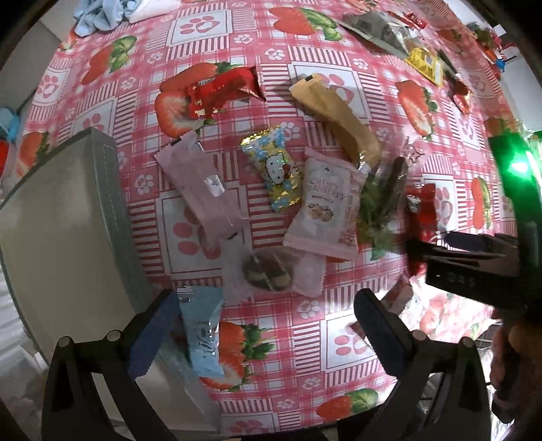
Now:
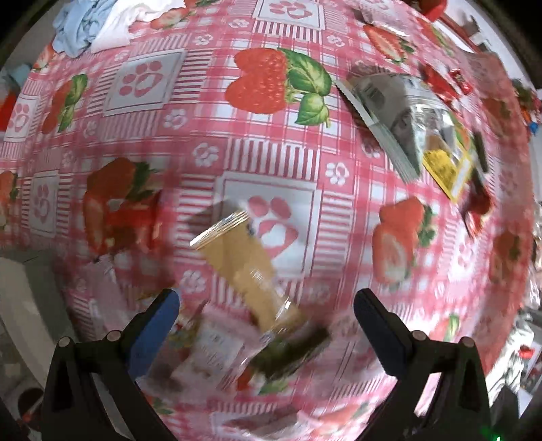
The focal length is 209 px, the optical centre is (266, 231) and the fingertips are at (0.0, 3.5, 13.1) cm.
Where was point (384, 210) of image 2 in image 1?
[397, 85]
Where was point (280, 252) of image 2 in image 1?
[347, 104]
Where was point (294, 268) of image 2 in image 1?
[360, 115]
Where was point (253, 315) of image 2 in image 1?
[346, 152]
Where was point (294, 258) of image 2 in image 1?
[358, 108]
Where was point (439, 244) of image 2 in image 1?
[443, 113]
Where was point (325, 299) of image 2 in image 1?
[389, 138]
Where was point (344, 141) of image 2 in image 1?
[357, 49]
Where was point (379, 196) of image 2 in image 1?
[391, 77]
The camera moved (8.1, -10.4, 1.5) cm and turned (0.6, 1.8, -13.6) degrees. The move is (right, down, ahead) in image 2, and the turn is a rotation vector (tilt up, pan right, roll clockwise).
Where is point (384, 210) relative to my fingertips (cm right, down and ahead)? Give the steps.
Match in image 1: (397, 85)
Lens distortion: too large to triangulate
Depth by eye ≈ 14.4 cm
Right of the camera ≈ 9.2 cm
Down from the camera ≈ -1.6 cm
From the fingertips = (right, down, depth) - fingertips = (9.2, -1.6, 14.4) - (0.0, 3.5, 13.1) = (9.2, -5.1, 1.3) cm
Between the fingers? no
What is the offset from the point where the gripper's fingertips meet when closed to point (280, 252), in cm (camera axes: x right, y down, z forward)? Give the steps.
Match in image 1: (347, 104)
Lens distortion: too large to triangulate
Depth by eye ≈ 13.7 cm
Right of the camera = (x - centre x) × depth / focal length = (280 - 266) × 13.7 / 209 = 0.9 cm
Down from the camera = (y - centre y) × depth / focal length = (252 - 231) × 13.7 / 209 = 1.4 cm
From the fingertips = (right, down, depth) - fingertips = (0.9, 1.4, 13.7) - (0.0, 3.5, 13.1) = (0.9, -2.1, 0.6) cm
Between the fingers? no
